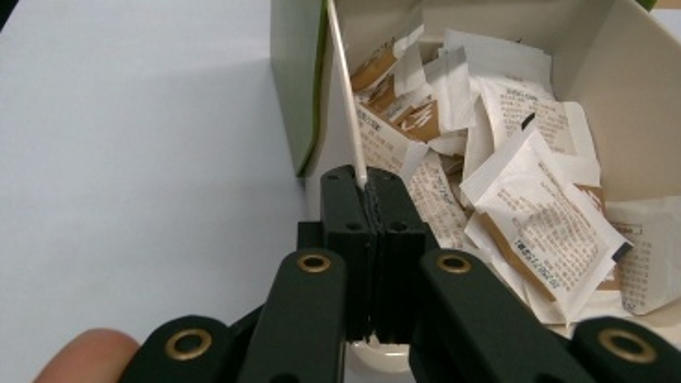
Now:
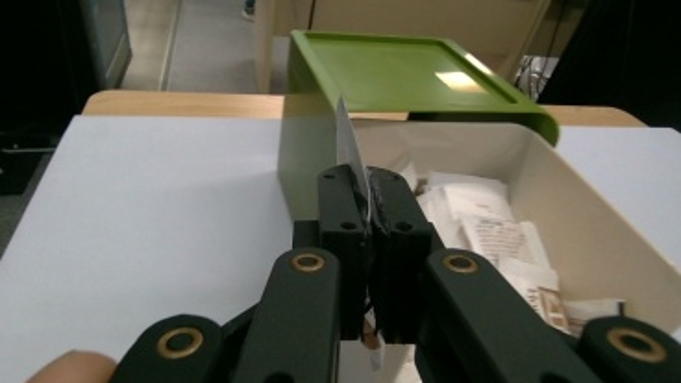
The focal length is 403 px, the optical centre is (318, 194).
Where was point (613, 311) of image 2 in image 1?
[679, 212]
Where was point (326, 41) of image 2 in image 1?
out of view
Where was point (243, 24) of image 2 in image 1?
out of view
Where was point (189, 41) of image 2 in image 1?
out of view
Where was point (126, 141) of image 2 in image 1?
[89, 18]
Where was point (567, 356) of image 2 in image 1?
on the gripper
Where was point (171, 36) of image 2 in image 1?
out of view
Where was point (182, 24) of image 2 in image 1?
out of view
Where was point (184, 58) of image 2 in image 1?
out of view
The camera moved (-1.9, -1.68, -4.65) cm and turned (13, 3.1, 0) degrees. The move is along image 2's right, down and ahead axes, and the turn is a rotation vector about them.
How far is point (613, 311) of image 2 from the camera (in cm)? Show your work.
Match in image 1: (679, 212)
Lens distortion: small
Without the rotation = (679, 212) rotated by (-13, -3.1, 0) degrees = (653, 303)
Shift in x = 653 − 613 = 40 px
Pixels from centre = 653 − 318 = 335 px
Depth = (focal length × move right − pixels from centre × move ahead) / shift = (403 × (-1.9) − 335 × (-4.65)) / 40 = (-765.7 − (-1557.75)) / 40 = 792.05 / 40 = 19.8 cm
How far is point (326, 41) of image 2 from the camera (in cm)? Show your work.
Match in image 1: out of view, so can't triangulate
Depth by eye ≈ 29.8 cm
